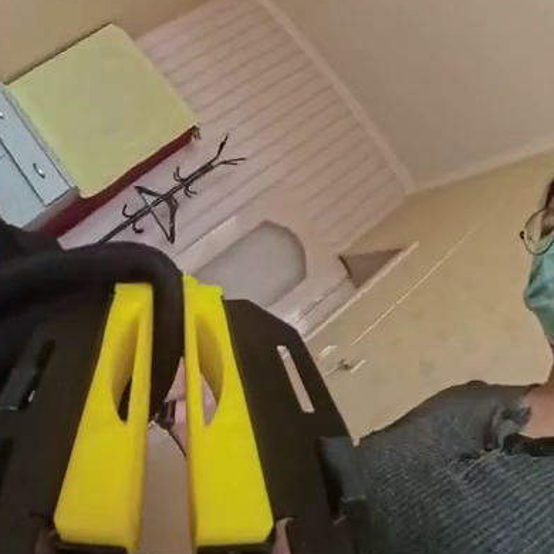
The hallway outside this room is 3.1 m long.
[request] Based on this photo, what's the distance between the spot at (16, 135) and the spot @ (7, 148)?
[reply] approx. 0.08 meters
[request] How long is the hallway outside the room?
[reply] The hallway outside the room is 3.1 m long.
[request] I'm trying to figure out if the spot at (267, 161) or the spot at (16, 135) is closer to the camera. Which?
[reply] the spot at (16, 135)
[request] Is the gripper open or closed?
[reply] Nearly closed, with a narrow gap
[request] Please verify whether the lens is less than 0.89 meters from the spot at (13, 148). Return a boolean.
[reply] false
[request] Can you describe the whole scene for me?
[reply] The view is a tilted indoor room seen past a black gripper with yellow fingers. A person with glasses, a face mask and a dark grey top is at the right edge. Behind are pale walls, a black coat stand, and a yellow-green panel next to grey drawers.
